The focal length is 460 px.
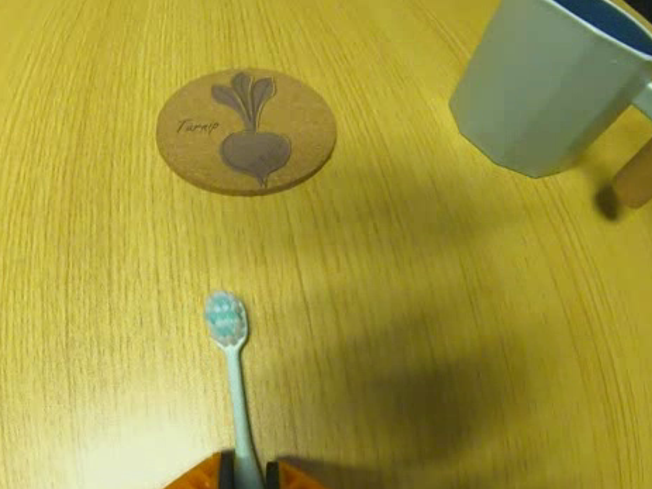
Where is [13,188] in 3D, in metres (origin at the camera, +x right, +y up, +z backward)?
(-0.138, 0.033, -0.166)

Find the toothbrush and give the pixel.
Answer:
(234, 378)

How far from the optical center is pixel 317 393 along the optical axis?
14.6cm

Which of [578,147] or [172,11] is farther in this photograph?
[172,11]

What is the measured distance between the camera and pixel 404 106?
0.734ft

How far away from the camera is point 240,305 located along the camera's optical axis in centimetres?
15.5

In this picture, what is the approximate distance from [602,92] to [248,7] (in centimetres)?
21.8

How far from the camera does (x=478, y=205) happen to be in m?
0.198

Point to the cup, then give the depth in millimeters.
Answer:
[552,72], 156 millimeters

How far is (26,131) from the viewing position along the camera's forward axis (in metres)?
0.182

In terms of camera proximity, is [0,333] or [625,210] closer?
[0,333]

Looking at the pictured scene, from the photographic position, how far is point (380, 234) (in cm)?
18.1

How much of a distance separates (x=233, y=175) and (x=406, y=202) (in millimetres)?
74

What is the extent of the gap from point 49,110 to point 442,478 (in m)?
0.259

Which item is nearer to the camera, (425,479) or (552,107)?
(425,479)

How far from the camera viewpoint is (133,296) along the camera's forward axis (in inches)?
5.95

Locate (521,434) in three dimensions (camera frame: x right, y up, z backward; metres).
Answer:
(0.079, -0.080, -0.149)

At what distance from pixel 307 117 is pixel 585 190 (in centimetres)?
15.6

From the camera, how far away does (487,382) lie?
15.8 cm

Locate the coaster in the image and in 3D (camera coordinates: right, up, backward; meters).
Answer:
[247,128], at (-0.034, 0.060, -0.196)
